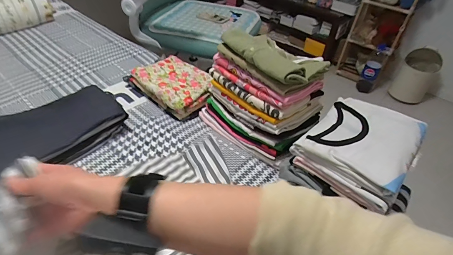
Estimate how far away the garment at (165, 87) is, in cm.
92.2
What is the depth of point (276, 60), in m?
0.68
